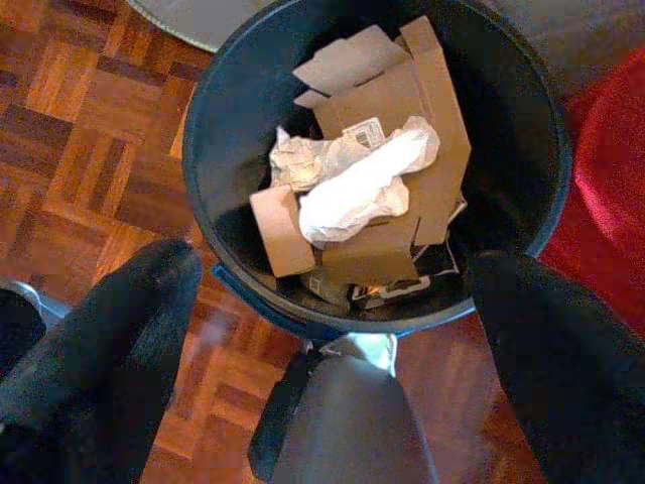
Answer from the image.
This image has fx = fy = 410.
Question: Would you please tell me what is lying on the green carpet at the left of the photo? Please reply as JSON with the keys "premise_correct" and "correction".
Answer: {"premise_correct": false, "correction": "There is no green carpet at the left; the floor there is brown wooden parquet."}

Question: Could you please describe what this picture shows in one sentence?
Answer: Looking down past dark gripper parts, the picture shows a round, dark bin holding torn brown cardboard and crumpled pale paper, standing on a wooden parquet floor with something red on the right.

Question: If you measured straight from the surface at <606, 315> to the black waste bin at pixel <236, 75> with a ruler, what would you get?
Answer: 35.2 centimetres

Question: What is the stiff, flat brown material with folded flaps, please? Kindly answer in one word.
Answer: Cardboard

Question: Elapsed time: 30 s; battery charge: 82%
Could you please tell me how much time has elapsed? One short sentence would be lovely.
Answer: The elapsed time is 30 s.

